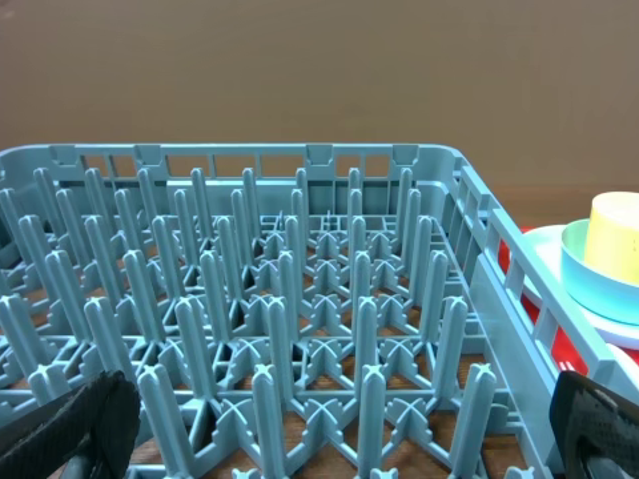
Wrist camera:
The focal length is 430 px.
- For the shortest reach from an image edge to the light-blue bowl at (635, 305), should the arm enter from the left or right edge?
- Right
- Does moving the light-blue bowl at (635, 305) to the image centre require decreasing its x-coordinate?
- Yes
